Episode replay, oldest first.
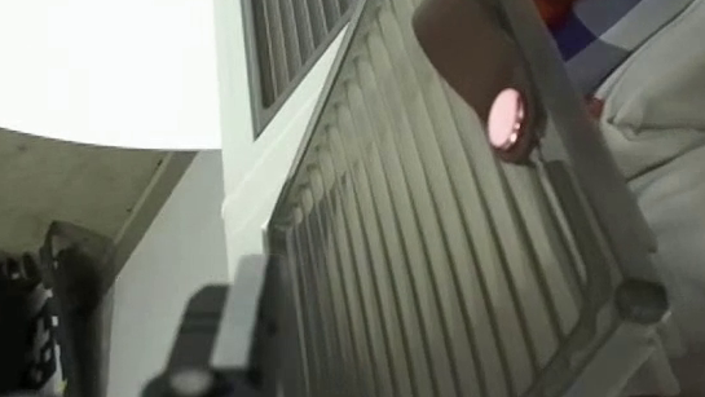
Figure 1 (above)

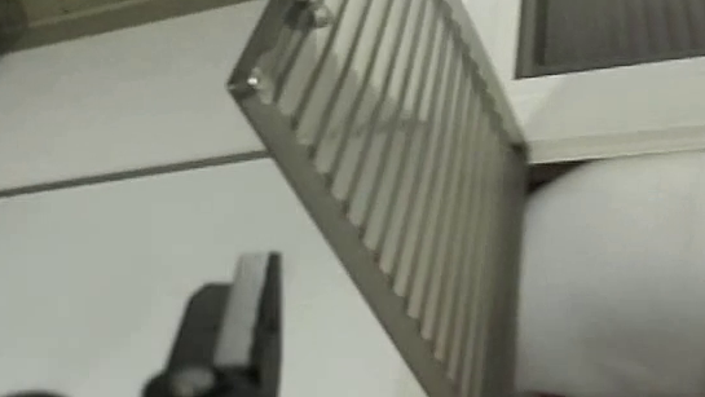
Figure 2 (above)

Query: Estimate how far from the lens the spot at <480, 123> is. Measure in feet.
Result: 1.5 ft.
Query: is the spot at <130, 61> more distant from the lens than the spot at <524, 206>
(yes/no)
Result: Yes.
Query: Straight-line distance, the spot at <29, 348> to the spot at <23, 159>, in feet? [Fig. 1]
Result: 1.3 ft.
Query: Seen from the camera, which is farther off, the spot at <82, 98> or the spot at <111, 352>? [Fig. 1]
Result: The spot at <111, 352>.
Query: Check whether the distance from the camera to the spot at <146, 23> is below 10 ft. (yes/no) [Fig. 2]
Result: Yes.
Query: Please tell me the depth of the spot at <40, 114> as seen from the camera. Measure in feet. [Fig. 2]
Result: 5.5 ft.
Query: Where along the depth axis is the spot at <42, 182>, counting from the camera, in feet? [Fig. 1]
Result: 6.3 ft.
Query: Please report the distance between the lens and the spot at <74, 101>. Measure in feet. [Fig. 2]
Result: 5.4 ft.
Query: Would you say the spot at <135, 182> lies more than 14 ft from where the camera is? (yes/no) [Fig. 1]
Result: No.
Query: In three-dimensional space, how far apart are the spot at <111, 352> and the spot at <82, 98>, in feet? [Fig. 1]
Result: 3.9 ft.
